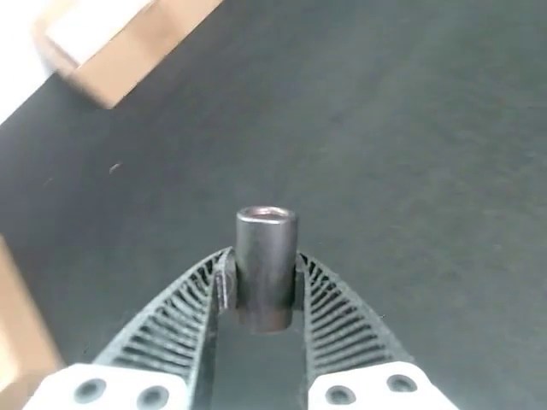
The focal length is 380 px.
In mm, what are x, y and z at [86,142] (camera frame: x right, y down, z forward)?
(-196, -63, 386)

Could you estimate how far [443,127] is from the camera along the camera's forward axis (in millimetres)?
273

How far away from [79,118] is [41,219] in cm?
11.3

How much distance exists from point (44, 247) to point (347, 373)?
0.36 m

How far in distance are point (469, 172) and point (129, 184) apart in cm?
27.5

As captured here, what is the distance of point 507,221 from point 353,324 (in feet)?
0.62

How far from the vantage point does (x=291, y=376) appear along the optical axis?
0.24 m

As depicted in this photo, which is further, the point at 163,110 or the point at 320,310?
the point at 163,110

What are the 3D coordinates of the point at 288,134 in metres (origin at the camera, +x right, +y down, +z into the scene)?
(0.004, -0.057, 0.311)

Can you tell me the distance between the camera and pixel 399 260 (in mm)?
249

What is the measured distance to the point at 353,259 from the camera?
25.8 cm

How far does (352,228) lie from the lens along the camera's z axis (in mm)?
266

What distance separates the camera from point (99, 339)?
296 mm

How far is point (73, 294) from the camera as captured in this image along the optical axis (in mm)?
320

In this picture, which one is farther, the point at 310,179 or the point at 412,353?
the point at 310,179

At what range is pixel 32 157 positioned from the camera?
40.5cm

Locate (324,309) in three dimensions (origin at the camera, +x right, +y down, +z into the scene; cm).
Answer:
(1.1, 2.7, 10.0)

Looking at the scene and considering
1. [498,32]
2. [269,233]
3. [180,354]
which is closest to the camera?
[180,354]

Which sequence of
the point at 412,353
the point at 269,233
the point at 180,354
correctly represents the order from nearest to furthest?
1. the point at 180,354
2. the point at 269,233
3. the point at 412,353

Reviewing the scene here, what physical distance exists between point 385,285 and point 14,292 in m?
0.31

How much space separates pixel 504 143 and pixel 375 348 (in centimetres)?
22.3

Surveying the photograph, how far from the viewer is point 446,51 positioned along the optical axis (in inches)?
11.63

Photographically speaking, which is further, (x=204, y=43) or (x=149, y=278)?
(x=204, y=43)
